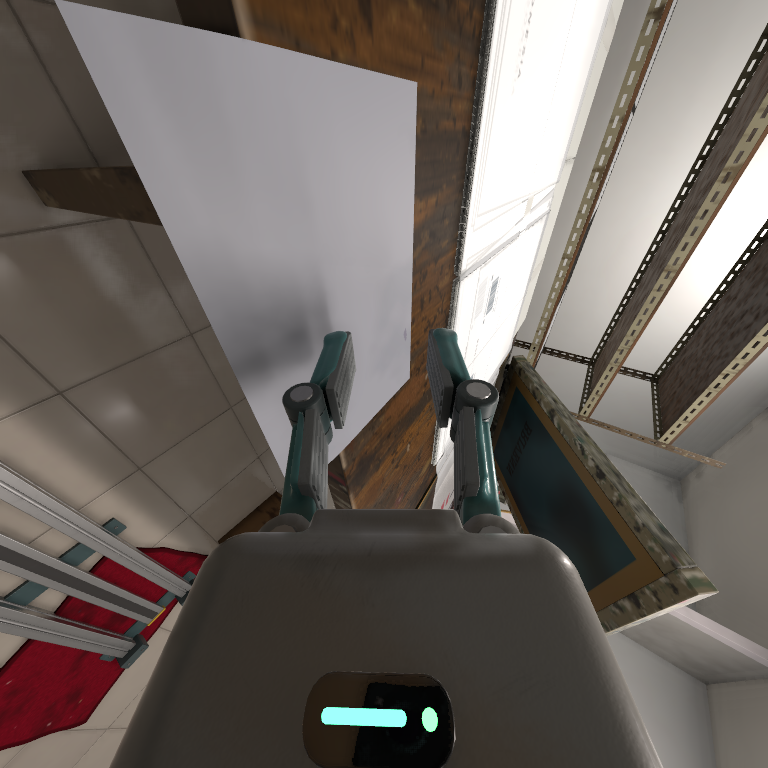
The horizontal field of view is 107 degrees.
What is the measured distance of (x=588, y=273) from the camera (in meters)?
2.734

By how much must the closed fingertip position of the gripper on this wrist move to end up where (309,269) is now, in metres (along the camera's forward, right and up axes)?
(0.000, -0.039, 0.047)

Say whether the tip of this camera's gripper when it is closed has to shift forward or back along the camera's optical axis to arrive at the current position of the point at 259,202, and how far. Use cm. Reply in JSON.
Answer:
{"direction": "back", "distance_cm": 2.9}

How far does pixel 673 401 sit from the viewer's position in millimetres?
1515

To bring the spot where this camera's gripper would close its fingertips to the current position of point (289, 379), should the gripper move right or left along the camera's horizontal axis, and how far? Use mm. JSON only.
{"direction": "left", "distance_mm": 54}

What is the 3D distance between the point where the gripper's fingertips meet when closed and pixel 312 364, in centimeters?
5.1

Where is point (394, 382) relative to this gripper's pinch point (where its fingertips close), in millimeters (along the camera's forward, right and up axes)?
(126, 7, -7)

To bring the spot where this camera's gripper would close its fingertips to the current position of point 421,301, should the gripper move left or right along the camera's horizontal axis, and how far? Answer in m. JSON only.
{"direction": "right", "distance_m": 0.031}

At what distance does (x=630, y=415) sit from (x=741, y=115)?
3.011 meters

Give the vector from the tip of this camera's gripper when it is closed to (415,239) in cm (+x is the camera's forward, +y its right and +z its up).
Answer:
(7.3, 2.0, 9.9)

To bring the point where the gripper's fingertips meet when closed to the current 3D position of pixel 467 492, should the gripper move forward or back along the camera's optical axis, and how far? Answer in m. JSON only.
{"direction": "back", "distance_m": 0.059}

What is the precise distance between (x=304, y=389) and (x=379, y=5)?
0.168 m

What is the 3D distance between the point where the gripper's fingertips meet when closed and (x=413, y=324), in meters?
0.130

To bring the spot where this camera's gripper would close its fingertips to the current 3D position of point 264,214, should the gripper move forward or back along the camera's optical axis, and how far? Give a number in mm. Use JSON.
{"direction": "back", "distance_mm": 26}

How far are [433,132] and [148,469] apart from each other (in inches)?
42.95

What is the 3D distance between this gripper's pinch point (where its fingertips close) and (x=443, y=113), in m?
0.181

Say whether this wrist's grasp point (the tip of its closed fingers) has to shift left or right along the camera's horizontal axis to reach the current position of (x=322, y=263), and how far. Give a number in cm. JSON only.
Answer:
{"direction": "left", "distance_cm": 3.4}

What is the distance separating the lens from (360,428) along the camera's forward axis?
0.236 metres

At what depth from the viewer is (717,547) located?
2474 millimetres

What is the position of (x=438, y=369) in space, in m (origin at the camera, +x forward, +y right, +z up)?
(0.116, 0.023, 0.006)
